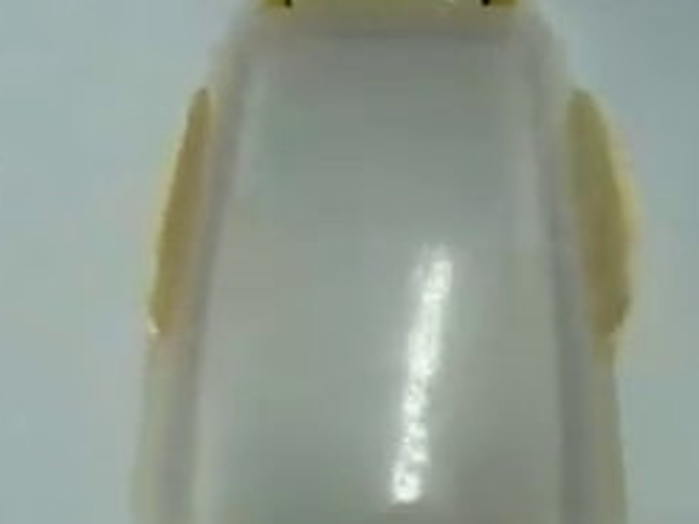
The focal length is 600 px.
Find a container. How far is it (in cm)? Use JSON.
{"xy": [379, 457], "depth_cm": 13.7}
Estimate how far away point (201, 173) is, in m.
0.165
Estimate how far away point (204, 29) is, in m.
0.188
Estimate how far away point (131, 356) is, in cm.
14.7
